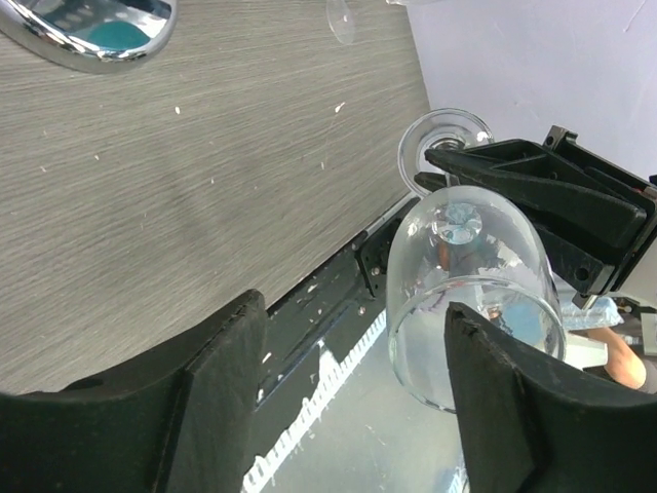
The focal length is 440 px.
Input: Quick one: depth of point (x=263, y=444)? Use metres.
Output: 0.405 metres
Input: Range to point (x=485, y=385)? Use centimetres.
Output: 9.8 centimetres
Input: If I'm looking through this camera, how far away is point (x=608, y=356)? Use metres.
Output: 0.955 metres
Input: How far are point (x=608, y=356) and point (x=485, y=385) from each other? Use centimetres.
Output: 107.0 centimetres
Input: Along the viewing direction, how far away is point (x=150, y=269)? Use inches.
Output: 13.3 inches
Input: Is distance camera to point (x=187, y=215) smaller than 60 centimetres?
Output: yes
